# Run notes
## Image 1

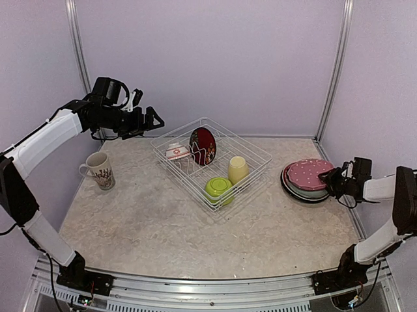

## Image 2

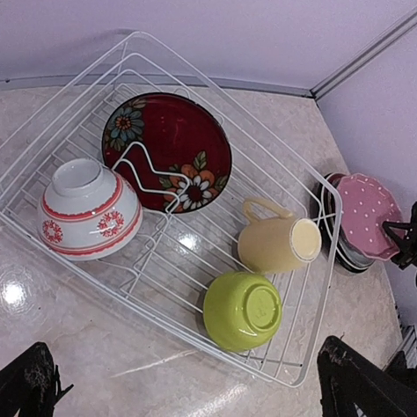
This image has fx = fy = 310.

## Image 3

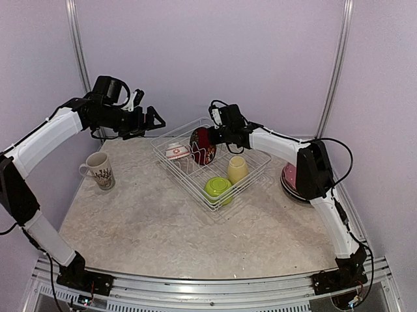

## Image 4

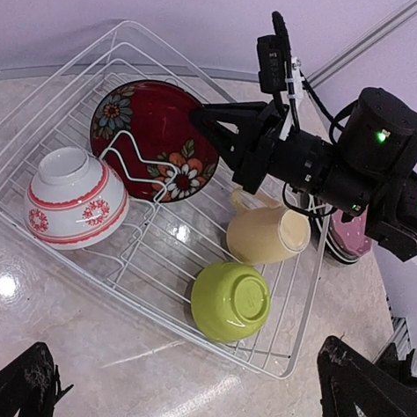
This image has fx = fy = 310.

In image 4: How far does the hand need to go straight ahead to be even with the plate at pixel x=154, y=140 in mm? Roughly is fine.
For the fingertips to be even with the plate at pixel x=154, y=140, the arm must advance 282 mm.
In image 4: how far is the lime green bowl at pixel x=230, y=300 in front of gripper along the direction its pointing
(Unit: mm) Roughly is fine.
Looking down the gripper's axis, the fingertips are behind the lime green bowl at pixel x=230, y=300 by 205 mm.
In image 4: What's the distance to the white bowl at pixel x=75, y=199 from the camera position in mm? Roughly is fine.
The depth of the white bowl at pixel x=75, y=199 is 260 mm.
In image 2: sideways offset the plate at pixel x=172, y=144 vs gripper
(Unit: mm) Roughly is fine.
The side-to-side move that centers the gripper on the plate at pixel x=172, y=144 is 10 mm to the left.
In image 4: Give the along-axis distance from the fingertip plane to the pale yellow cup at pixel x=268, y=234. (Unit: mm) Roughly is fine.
Along the tool axis, the pale yellow cup at pixel x=268, y=234 sits beyond the tool tip by 254 mm.
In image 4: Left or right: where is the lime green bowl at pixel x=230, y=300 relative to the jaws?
To center on the lime green bowl at pixel x=230, y=300, the arm must translate right.
